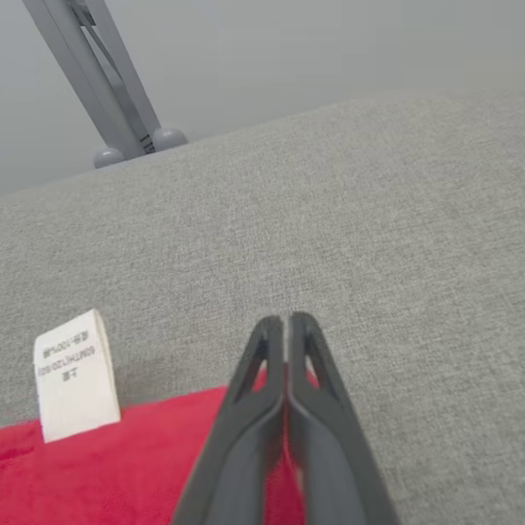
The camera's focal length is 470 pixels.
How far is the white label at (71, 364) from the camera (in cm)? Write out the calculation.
Actual size ≈ 3.1 cm
Opposite edges: (65, 322), (83, 432)
Apparent size = √((83 − 65)² + (432 − 322)²) = 111 px
Distance from the camera = focal length × actual size / apparent size = 470 × 3.1 / 111 = 13.1 cm
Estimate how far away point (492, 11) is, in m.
0.503
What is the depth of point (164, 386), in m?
0.152
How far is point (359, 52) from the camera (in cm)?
52.1
